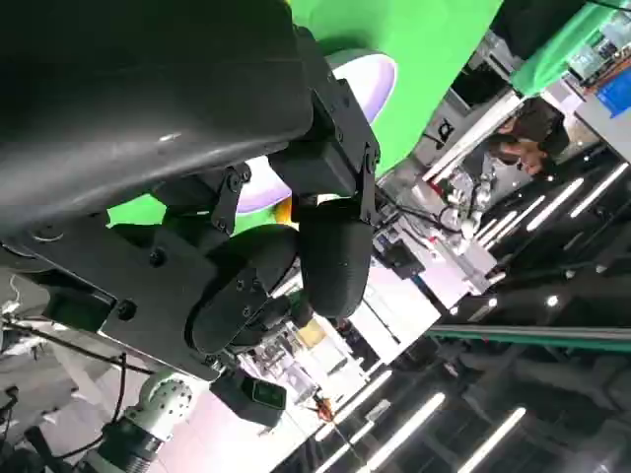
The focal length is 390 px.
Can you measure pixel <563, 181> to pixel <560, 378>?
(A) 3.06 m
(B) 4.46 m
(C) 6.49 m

(A) 3.06 m

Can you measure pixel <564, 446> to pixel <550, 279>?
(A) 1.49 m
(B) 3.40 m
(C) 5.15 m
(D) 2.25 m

(D) 2.25 m

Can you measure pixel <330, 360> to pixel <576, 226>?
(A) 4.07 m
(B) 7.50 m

(A) 4.07 m

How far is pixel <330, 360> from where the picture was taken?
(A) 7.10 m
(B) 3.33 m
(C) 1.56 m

(B) 3.33 m

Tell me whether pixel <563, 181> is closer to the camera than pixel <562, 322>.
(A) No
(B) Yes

(A) No

